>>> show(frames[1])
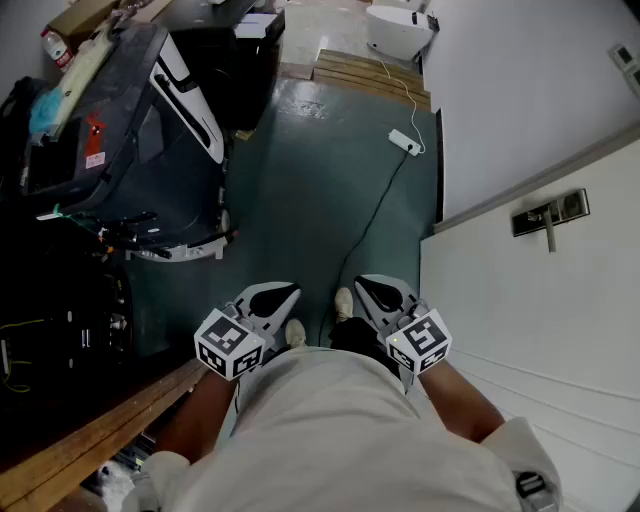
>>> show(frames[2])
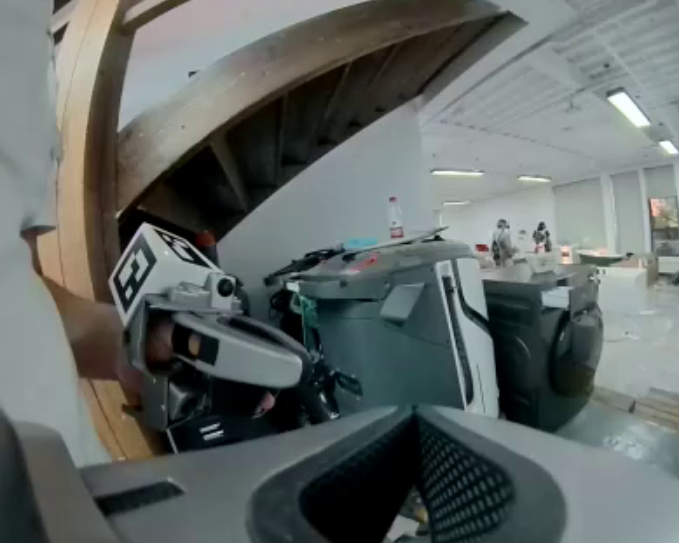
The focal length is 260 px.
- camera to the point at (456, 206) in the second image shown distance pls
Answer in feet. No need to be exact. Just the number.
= 18
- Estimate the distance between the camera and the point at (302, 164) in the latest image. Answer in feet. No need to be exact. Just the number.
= 6
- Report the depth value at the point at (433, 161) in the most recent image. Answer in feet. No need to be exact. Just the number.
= 14
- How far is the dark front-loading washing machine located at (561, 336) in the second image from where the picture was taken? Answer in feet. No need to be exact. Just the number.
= 3
